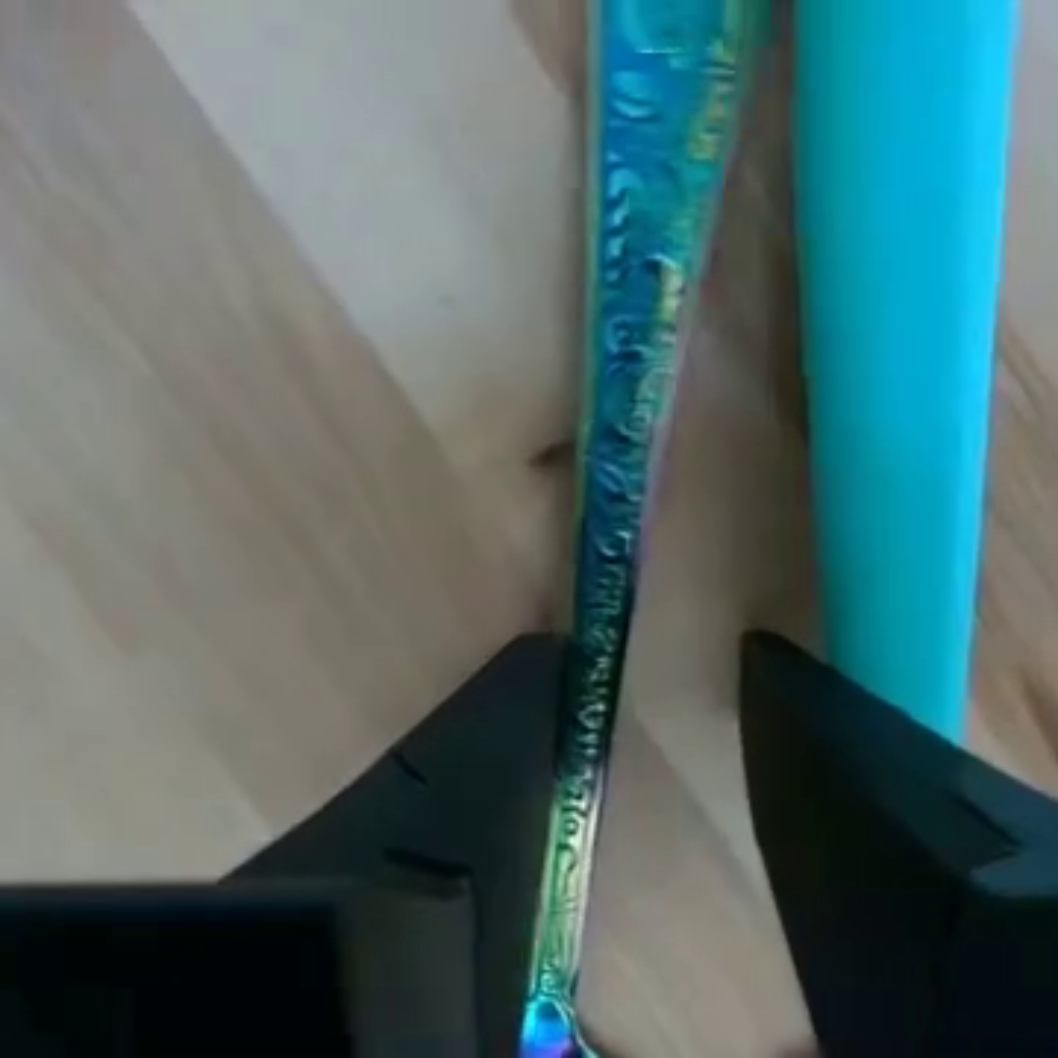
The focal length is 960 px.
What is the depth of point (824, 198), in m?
0.08
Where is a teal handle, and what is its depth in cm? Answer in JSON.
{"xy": [906, 60], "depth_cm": 7.6}
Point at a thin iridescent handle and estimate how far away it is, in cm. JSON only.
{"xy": [671, 45], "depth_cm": 8.6}
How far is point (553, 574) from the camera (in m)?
0.10
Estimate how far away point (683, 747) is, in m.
0.10
